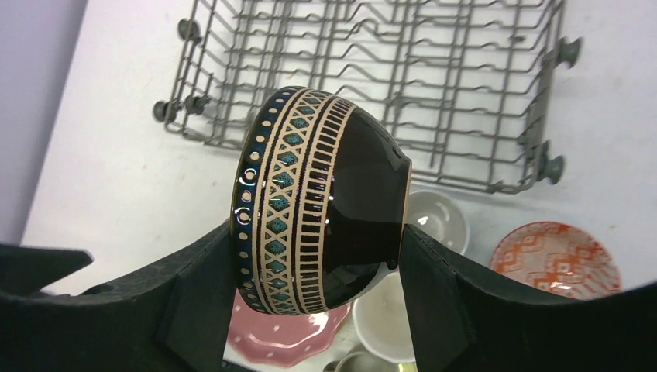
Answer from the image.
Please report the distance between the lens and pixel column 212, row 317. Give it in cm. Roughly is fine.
About 10 cm.
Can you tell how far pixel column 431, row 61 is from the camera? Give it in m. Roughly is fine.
About 0.45 m.
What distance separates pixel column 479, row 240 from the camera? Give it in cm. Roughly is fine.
About 41 cm.
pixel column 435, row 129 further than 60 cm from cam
No.
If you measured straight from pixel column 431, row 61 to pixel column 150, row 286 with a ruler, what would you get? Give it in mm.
About 460 mm.
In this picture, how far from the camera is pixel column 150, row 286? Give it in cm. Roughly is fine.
About 8 cm.
